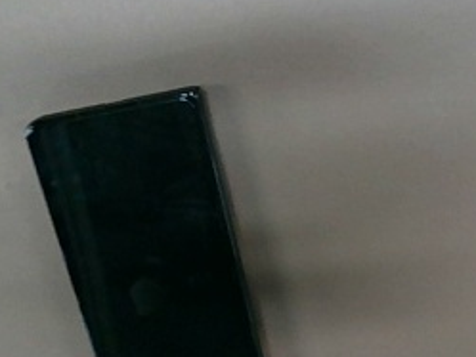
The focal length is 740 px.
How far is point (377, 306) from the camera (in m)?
0.32
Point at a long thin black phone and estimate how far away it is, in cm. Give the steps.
Location: (129, 168)
Edges: (75, 292), (237, 254)
Apparent span = √((237 − 75)² + (292 − 254)²) = 166 px
Physical span ≈ 7.1 cm
Depth = focal length × physical span / apparent span = 740 × 7.1 / 166 = 31.7 cm
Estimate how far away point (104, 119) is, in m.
0.29
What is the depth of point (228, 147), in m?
0.30
